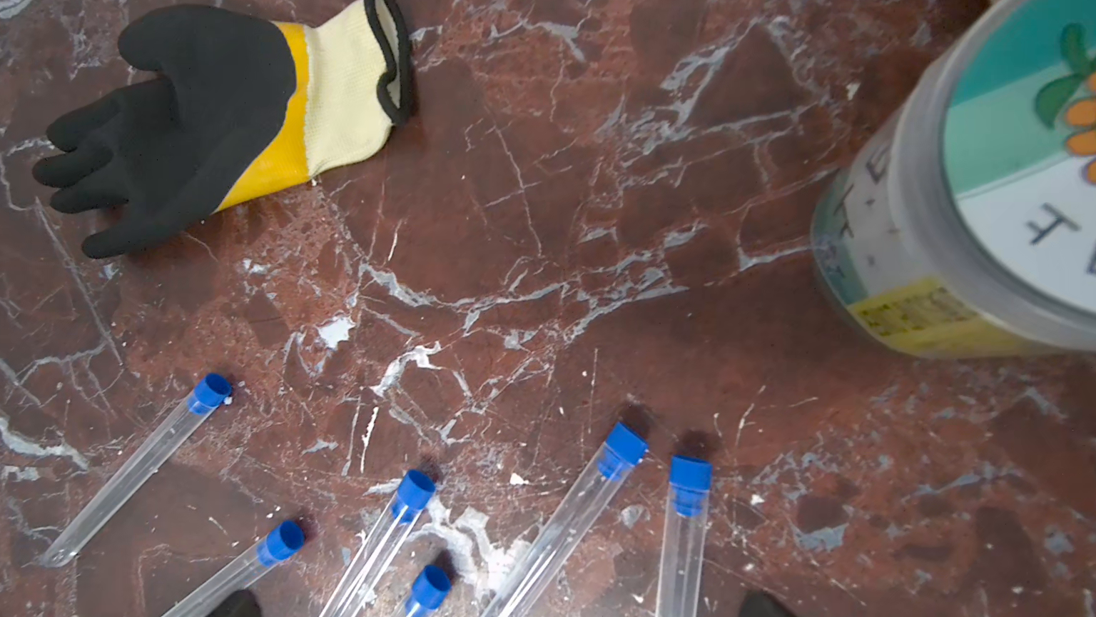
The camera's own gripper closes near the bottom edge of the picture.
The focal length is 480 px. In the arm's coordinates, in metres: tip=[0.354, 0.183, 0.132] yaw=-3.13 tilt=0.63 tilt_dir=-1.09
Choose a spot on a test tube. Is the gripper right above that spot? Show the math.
Test tube: at (623, 448)
Going straight down, the gripper lands at: (584, 490)
Error right in the picture ~ 0.017 m
Error up in the picture ~ 0.018 m
Picture right, in the arm's axes = (cos(yaw), sin(yaw)) = (cos(-3.13), sin(-3.13)) = (-1.000, -0.012)
Picture up, in the arm's axes = (-sin(yaw), cos(yaw)) = (0.012, -1.000)
Move = error right * picture right + error up * picture up = 0.017 * (-1.000, -0.012) + 0.018 * (0.012, -1.000) = (-0.017, -0.018) m
Goal = tip + move = (0.354, 0.183) + (-0.017, -0.018) = (0.337, 0.165) m
Distance to move = sqrt((-0.017)**2 + (-0.018)**2) = 0.025 m
Lined up (within 0.02 m)? 0.025 >= 0.02, so no
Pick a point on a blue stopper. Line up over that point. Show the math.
Blue stopper: at (285, 537)
Going straight down, the gripper lands at: (584, 490)
Error right in the picture ~ -0.148 m
Error up in the picture ~ -0.030 m
Picture right, in the arm's axes = (cos(yaw), sin(yaw)) = (cos(-3.13), sin(-3.13)) = (-1.000, -0.012)
Picture up, in the arm's axes = (-sin(yaw), cos(yaw)) = (0.012, -1.000)
Move = error right * picture right + error up * picture up = -0.148 * (-1.000, -0.012) + (-0.030) * (0.012, -1.000) = (0.148, 0.032) m
Goal = tip + move = (0.354, 0.183) + (0.148, 0.032) = (0.502, 0.215) m
Distance to move = sqrt(0.148**2 + 0.032**2) = 0.151 m
Lined up to begin with (within 0.02 m)? 0.151 >= 0.02, so no
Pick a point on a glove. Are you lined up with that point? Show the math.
Glove: at (271, 103)
Going straight down, the gripper lands at: (584, 490)
Error right in the picture ~ -0.160 m
Error up in the picture ~ 0.179 m
Picture right, in the arm's axes = (cos(yaw), sin(yaw)) = (cos(-3.13), sin(-3.13)) = (-1.000, -0.012)
Picture up, in the arm's axes = (-sin(yaw), cos(yaw)) = (0.012, -1.000)
Move = error right * picture right + error up * picture up = -0.160 * (-1.000, -0.012) + 0.179 * (0.012, -1.000) = (0.162, -0.177) m
Goal = tip + move = (0.354, 0.183) + (0.162, -0.177) = (0.516, 0.006) m
Distance to move = sqrt(0.162**2 + (-0.177)**2) = 0.240 m
Lined up (within 0.02 m)? 0.240 >= 0.02, so no
